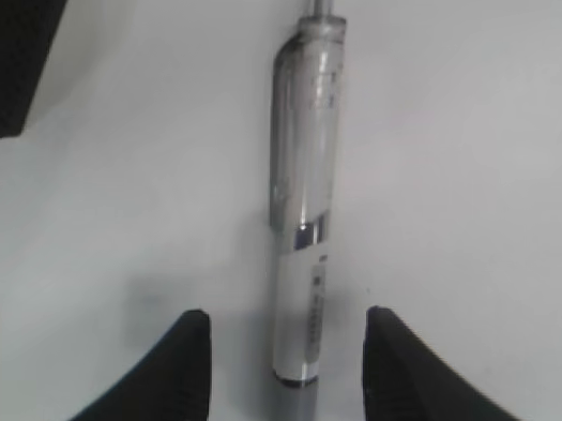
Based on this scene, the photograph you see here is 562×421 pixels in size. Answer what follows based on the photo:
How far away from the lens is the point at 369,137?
12.7 centimetres

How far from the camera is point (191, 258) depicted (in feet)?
0.442

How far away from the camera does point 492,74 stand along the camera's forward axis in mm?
122

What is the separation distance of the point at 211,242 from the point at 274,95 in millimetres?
40

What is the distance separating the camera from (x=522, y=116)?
0.404 ft

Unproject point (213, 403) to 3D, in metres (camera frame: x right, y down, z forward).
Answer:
(-0.018, 0.051, 0.141)

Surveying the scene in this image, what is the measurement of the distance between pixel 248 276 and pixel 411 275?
0.041 meters

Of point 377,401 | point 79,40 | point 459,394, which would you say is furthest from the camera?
point 79,40

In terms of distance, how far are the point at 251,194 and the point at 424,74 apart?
50 millimetres

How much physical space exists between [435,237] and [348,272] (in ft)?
0.075

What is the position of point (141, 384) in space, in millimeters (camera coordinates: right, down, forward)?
(-23, 28, 86)

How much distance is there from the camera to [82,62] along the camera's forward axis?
129mm

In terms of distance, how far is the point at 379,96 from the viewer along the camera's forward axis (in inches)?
4.92

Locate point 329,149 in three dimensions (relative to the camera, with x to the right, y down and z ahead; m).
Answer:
(0.011, -0.014, 0.124)

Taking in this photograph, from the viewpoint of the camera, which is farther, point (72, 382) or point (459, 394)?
point (72, 382)

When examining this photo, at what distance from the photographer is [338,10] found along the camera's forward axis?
122 mm

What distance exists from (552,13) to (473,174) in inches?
1.53

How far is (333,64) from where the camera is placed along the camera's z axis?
12.1 cm

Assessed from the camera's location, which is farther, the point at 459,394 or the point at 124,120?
the point at 124,120

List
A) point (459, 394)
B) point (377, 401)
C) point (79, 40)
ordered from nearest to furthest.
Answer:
point (459, 394)
point (377, 401)
point (79, 40)

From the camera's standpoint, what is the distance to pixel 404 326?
109 mm

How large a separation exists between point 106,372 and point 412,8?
12.0cm

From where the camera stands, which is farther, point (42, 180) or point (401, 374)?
point (42, 180)
